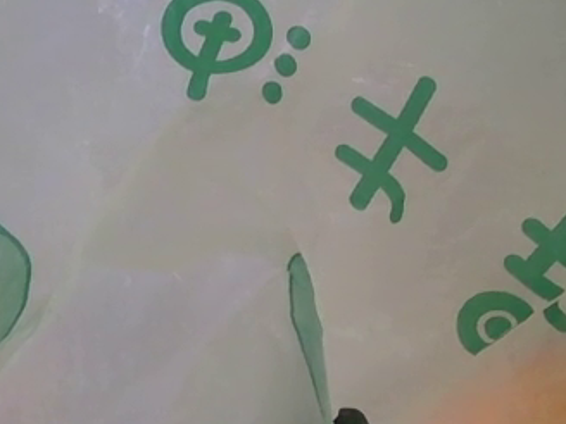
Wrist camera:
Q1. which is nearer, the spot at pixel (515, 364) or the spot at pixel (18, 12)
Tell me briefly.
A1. The spot at pixel (515, 364) is closer to the camera.

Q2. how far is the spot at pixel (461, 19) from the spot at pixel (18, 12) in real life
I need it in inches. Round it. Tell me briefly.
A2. roughly 5 inches

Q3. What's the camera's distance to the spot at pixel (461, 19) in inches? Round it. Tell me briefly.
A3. Roughly 8 inches.

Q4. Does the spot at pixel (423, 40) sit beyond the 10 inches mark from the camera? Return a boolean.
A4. false

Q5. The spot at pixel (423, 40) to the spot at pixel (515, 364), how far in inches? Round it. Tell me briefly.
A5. They're about 4 inches apart.

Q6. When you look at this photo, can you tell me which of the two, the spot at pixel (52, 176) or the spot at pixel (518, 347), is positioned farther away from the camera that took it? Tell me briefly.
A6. Looks like the spot at pixel (52, 176).

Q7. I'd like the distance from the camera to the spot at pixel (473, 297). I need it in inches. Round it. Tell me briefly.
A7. The camera is 7 inches from the spot at pixel (473, 297).

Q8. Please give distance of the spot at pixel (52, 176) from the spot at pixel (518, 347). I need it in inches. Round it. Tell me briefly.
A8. Somewhere around 6 inches.

